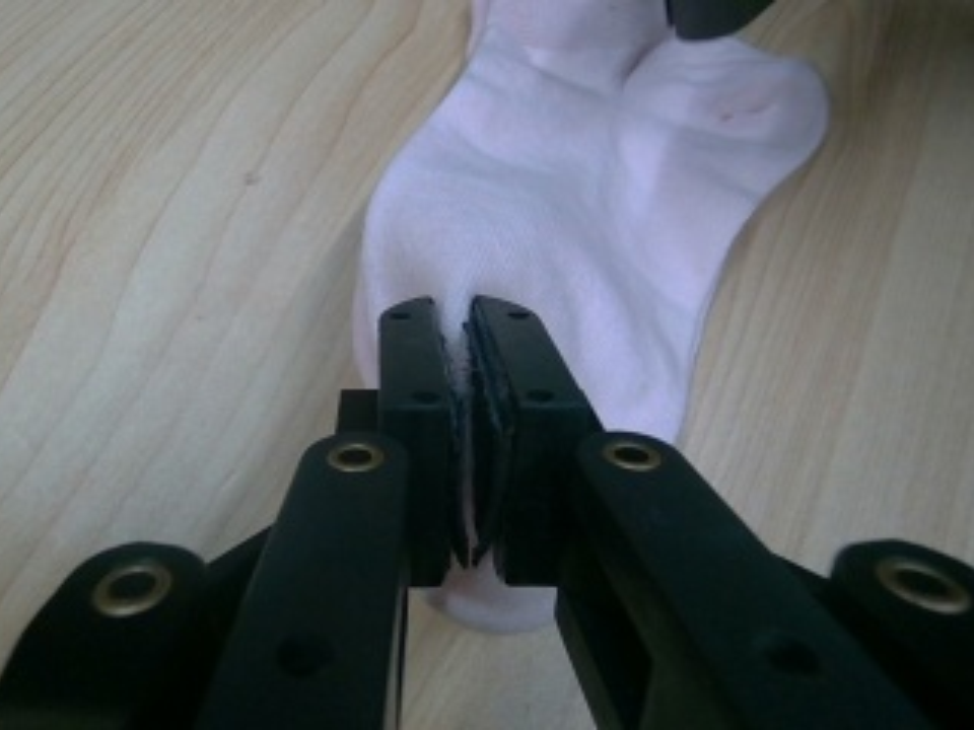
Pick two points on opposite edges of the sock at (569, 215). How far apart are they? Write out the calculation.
Real size ≈ 8.3 cm
Opposite edges: (413, 140), (714, 286)
Size in the image = √((714 − 413)² + (286 − 140)²) = 335 px
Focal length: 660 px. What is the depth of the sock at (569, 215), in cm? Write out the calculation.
Distance from the camera = focal length × real size / size in the image = 660 × 8.3 / 335 = 16.4 cm
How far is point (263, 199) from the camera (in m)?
0.17
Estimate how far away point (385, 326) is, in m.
0.10
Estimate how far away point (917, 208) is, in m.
0.18
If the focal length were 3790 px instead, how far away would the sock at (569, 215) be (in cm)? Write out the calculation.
Distance from the camera = focal length × real size / size in the image = 3790 × 8.3 / 335 = 93.9 cm
